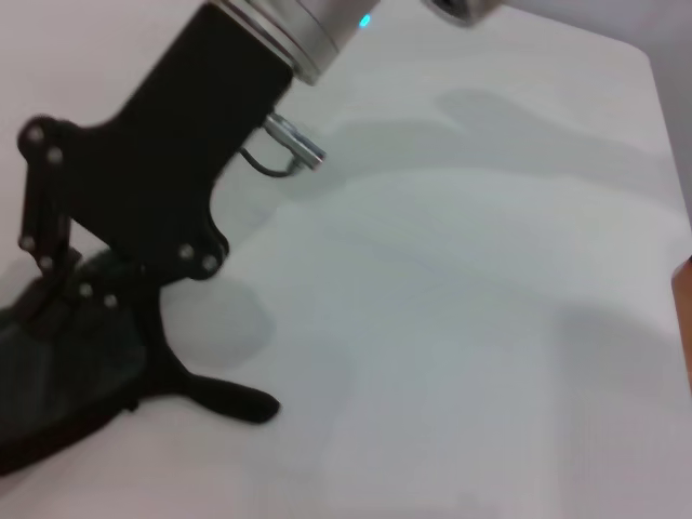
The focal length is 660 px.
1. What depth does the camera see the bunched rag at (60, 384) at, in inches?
Maybe 10.4 inches.
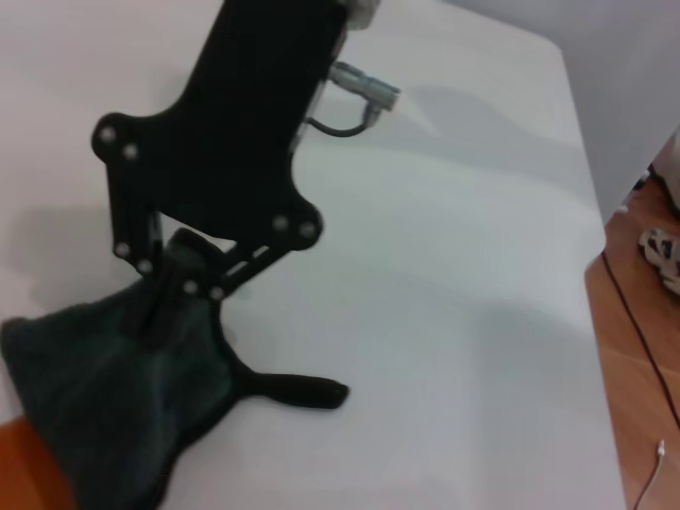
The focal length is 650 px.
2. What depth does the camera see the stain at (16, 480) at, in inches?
Maybe 9.6 inches.
